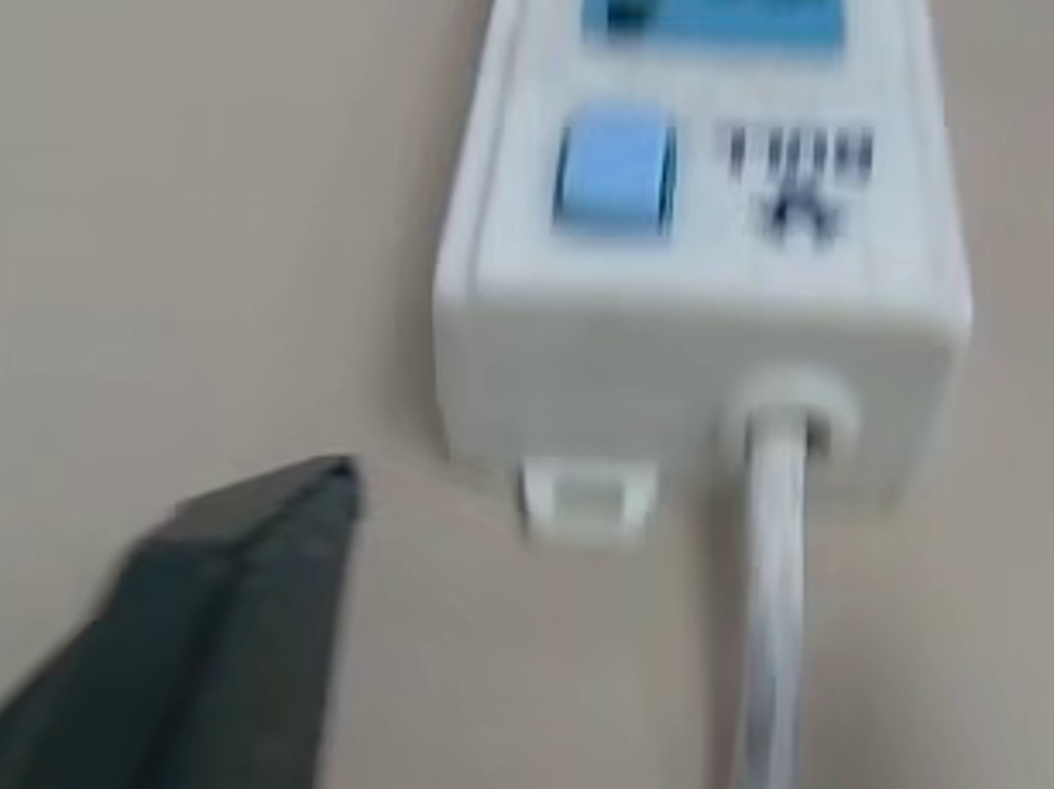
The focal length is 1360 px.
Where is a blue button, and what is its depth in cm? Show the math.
Pixel: (616, 173)
Endpoints: (557, 171), (674, 171)
Size in the image = 674 − 557 = 117 px
Real size ≈ 1.2 cm
Depth = focal length × real size ÷ size in the image = 1360 × 1.2 ÷ 117 = 13.9 cm
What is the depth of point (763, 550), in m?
0.147
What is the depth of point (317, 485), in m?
0.096
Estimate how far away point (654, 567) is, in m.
0.157
